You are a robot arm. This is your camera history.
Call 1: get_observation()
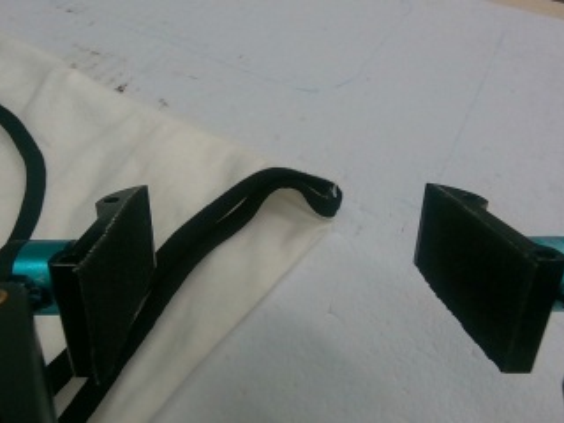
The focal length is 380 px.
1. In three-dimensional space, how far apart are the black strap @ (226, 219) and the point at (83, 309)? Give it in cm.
10.5 cm
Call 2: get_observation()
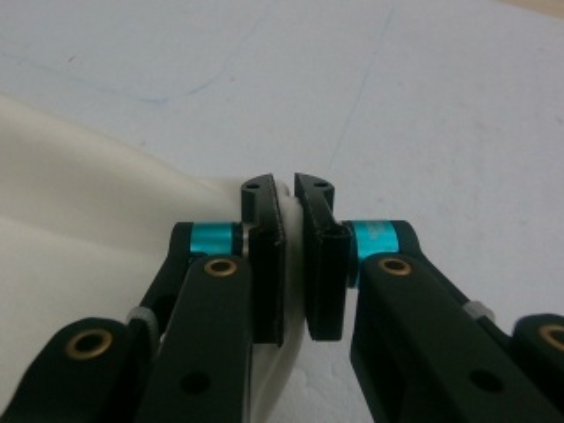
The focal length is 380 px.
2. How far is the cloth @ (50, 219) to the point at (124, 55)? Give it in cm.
11.3 cm
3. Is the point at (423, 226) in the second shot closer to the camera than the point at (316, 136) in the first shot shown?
yes
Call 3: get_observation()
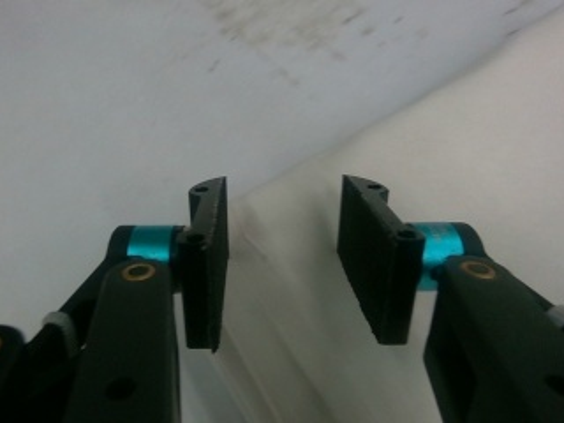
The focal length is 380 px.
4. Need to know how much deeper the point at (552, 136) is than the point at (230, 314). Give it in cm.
2.3 cm
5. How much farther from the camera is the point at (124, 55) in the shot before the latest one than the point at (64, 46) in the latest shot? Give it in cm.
2.6 cm
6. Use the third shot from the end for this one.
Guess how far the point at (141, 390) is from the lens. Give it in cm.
12.6 cm
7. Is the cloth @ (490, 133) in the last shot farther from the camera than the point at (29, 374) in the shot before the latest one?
yes
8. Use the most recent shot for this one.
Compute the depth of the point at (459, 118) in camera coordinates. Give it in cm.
14.5 cm
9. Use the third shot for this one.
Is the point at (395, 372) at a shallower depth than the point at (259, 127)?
yes
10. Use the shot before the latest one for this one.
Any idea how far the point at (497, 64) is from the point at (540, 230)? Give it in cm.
11.5 cm
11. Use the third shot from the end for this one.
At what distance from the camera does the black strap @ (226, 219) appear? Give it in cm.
16.9 cm
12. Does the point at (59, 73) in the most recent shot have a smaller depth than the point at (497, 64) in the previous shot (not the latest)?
yes
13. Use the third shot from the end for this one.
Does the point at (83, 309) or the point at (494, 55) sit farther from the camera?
the point at (494, 55)
